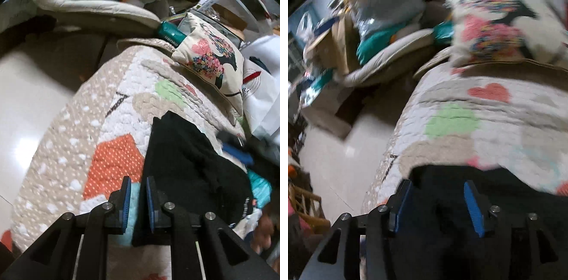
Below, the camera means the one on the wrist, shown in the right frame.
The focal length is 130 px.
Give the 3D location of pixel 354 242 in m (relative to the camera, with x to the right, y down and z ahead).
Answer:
(-0.043, 0.056, 0.048)

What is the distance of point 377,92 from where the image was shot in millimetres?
1099

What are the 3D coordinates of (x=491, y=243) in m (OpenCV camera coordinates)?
(0.030, 0.049, 0.043)

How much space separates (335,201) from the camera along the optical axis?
0.677m

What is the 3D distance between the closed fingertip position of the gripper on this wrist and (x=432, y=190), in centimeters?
5.8

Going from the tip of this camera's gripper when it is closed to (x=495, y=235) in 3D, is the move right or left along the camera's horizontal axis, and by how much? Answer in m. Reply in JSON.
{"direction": "right", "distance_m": 0.023}

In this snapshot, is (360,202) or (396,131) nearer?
(396,131)

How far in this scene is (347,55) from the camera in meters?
0.473

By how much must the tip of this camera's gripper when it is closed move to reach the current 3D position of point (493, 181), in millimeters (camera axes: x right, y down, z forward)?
(77, 10, 27)

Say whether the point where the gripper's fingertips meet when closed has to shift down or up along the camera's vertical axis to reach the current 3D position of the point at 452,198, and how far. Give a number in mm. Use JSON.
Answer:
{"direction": "down", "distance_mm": 31}

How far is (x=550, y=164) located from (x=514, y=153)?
0.073 meters

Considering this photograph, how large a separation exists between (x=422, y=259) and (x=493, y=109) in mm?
272

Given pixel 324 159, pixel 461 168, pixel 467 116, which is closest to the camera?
pixel 461 168

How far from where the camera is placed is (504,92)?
0.236 meters

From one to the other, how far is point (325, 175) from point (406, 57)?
1074 mm

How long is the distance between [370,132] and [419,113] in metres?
0.701

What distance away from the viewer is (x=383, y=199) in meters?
0.219

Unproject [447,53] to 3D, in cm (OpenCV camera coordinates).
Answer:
(5.7, -28.4, 36.4)

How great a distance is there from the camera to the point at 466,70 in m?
0.311

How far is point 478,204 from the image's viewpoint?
0.073 meters

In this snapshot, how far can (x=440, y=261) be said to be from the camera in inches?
4.53

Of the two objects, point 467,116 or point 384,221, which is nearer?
point 384,221

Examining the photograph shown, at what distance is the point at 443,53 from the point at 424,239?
480mm

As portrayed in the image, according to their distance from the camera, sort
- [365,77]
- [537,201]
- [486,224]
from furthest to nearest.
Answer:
1. [365,77]
2. [537,201]
3. [486,224]

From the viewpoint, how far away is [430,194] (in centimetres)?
17.5

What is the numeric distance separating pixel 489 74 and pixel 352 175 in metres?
0.884

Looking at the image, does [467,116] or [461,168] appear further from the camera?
[467,116]
